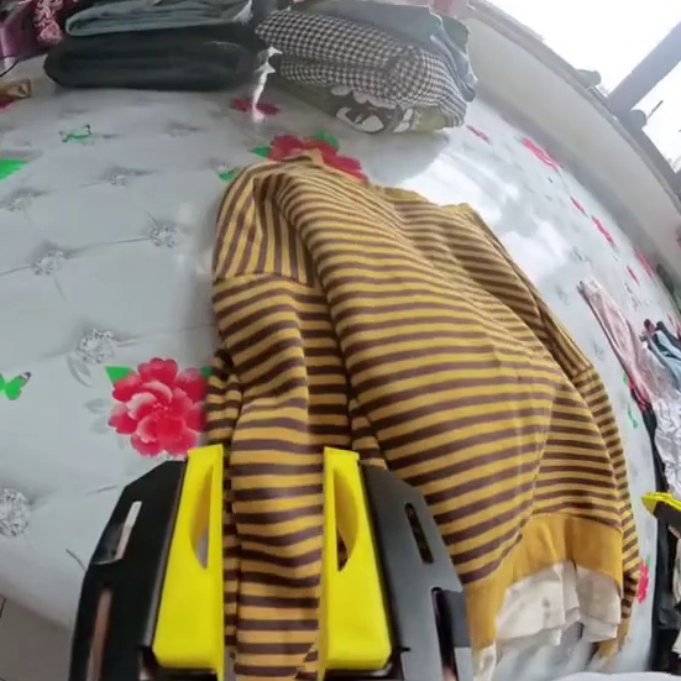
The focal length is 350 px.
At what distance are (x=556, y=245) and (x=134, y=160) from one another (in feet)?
2.71

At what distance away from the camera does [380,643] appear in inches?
2.01

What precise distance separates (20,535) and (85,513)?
0.05 metres

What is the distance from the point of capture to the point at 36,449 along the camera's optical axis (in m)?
0.17

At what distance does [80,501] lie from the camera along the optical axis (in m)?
0.17

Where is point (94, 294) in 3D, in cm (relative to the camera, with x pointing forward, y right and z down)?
(26.0, -20.9, -5.4)

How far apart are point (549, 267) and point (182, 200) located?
2.127 feet

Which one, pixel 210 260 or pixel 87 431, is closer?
pixel 87 431

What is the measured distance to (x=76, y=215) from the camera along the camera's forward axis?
0.980ft

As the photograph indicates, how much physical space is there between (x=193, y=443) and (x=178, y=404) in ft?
0.11

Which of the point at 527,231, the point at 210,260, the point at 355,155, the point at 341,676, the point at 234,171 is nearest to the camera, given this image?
the point at 341,676

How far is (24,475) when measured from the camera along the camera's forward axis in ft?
0.53

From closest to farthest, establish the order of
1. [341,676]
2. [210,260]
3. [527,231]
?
[341,676]
[210,260]
[527,231]

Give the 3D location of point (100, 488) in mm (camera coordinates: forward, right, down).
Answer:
(180, -161, 91)

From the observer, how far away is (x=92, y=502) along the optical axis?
17.2 centimetres

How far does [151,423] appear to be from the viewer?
0.22m

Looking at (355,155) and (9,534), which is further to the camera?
(355,155)

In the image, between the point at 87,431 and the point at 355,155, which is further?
the point at 355,155

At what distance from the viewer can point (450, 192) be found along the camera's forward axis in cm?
61.3

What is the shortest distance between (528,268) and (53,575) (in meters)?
0.75

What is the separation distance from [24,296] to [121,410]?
15.7 centimetres

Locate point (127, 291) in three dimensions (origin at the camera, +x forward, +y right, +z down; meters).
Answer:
(0.274, -0.181, -0.054)

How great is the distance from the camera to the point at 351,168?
516 mm
